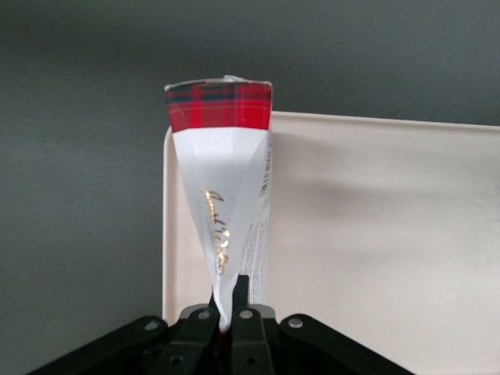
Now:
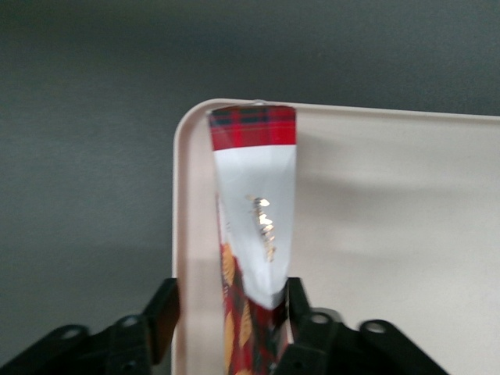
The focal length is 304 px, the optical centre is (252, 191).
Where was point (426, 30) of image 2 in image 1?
[387, 48]
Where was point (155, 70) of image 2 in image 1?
[147, 81]
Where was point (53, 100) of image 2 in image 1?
[53, 107]
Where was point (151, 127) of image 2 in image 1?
[143, 132]
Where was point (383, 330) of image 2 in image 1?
on the gripper
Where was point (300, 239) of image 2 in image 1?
[277, 232]
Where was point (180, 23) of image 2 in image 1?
[169, 38]
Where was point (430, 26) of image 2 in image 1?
[390, 44]
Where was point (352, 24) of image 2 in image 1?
[322, 41]
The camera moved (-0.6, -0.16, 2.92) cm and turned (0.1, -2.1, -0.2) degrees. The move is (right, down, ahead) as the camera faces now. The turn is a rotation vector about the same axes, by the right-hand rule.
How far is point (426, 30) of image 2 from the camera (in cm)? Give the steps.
In image 1: (387, 48)
Lens distortion: small
Corrected for the turn = (387, 48) rotated by (-0.1, 2.1, 0.2) degrees = (401, 47)
Disparity in x = 401 - 426 = -25 px
Pixels from centre = 401 - 252 = 149 px
Depth = (focal length * move right - pixels from centre * move ahead) / disparity = (304 * (-0.6) - 149 * 2.92) / (-25) = (-182.4 - 435.08) / (-25) = -617.48 / (-25) = 24.7 cm
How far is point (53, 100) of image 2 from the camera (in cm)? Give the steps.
In image 1: (53, 107)
Lens distortion: small
Corrected for the turn = (53, 107) rotated by (-0.1, 2.1, 0.2) degrees = (69, 109)
Disparity in x = 69 - 53 = 16 px
Pixels from centre = 69 - 252 = -183 px
Depth = (focal length * move right - pixels from centre * move ahead) / disparity = (304 * (-0.6) - (-183) * 2.92) / 16 = (-182.4 - (-534.36)) / 16 = 351.96 / 16 = 22.0 cm
